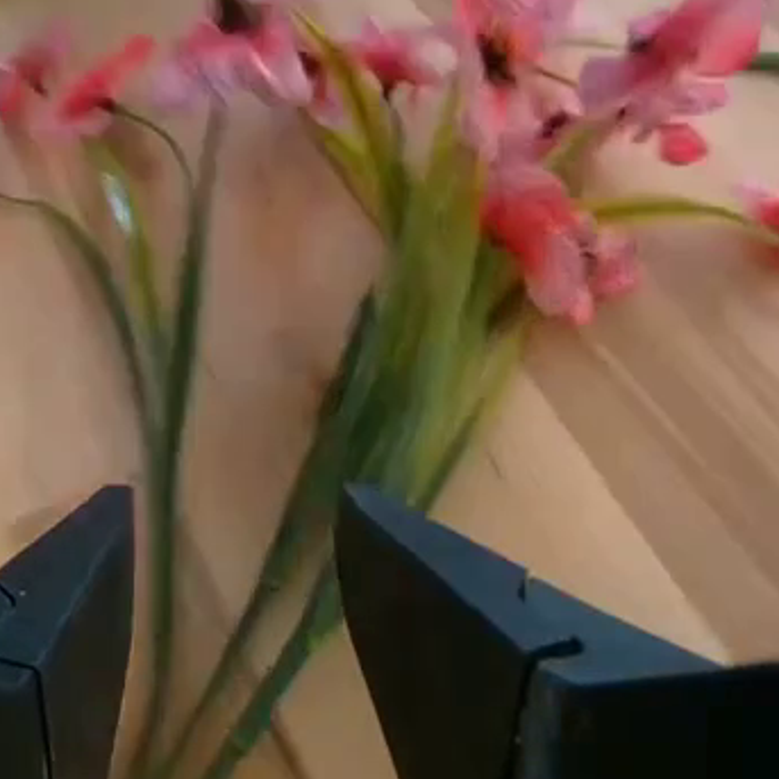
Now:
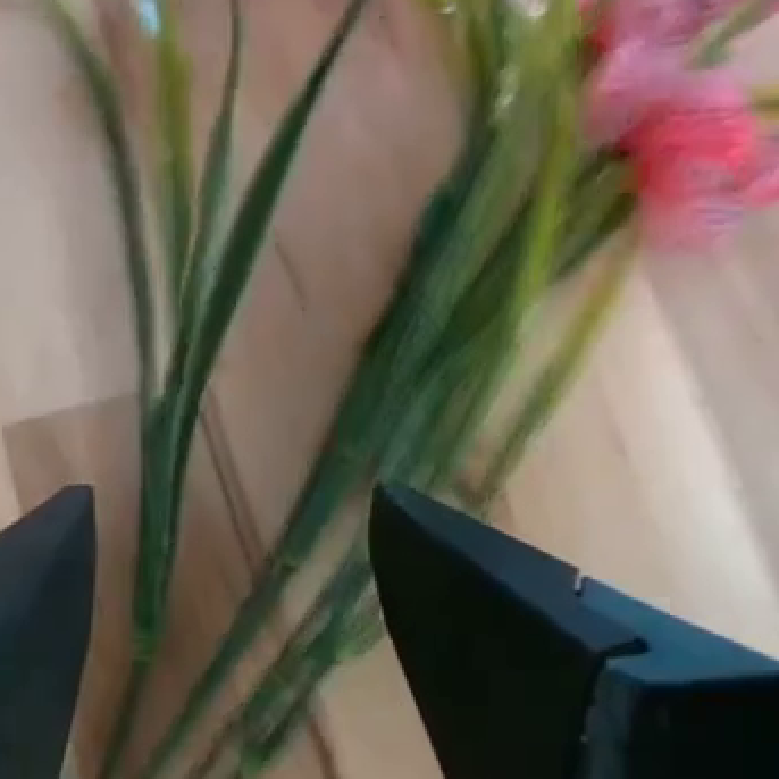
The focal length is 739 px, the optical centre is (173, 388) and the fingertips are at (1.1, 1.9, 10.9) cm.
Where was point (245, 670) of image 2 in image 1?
[230, 705]
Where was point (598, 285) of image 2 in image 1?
[499, 360]
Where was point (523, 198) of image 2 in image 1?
[435, 282]
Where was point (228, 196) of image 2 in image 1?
[195, 319]
